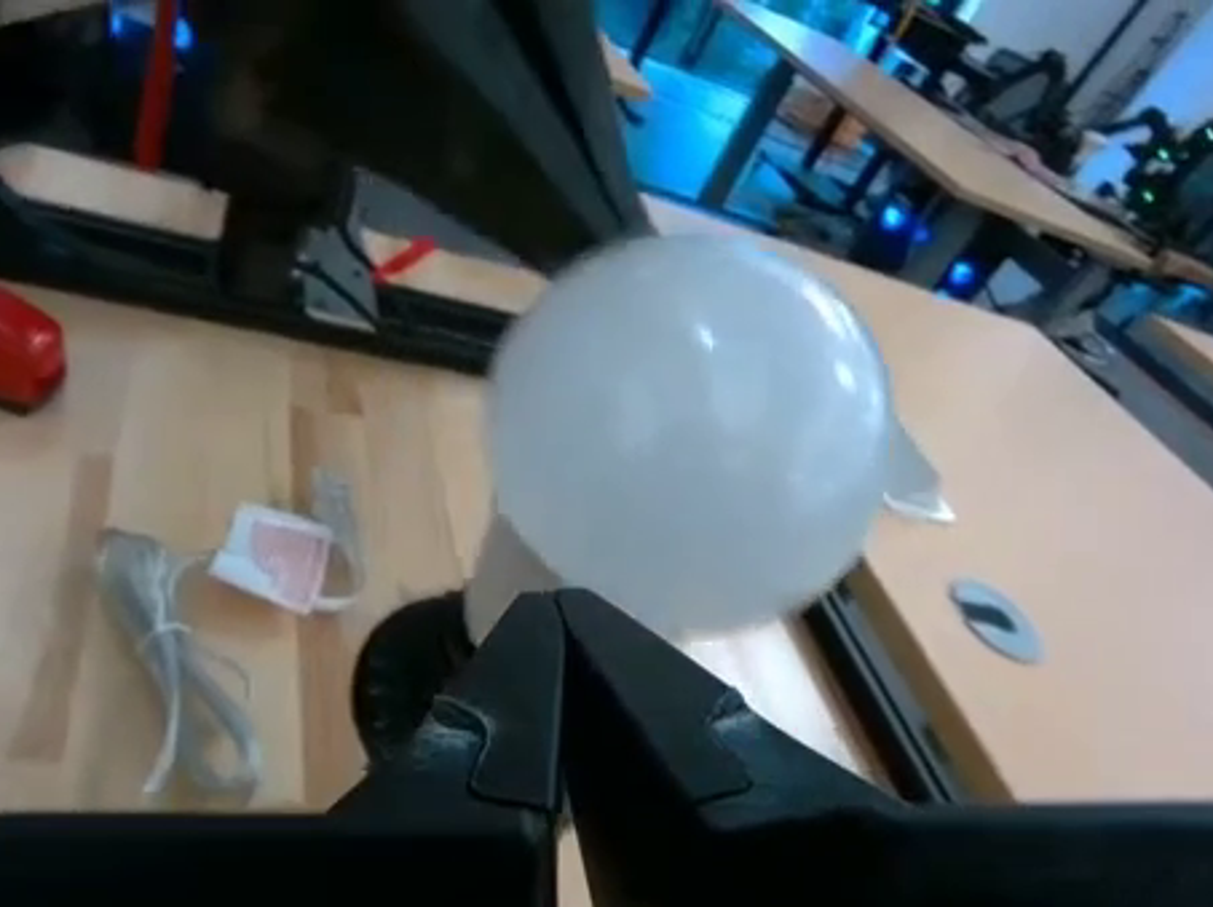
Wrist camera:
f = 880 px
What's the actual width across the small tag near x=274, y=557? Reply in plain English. Best guess: 2.1 inches.
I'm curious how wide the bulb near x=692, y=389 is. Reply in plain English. I'd put it at 2.1 inches.
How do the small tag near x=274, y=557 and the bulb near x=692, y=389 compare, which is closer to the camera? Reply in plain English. It looks like the bulb is nearer.
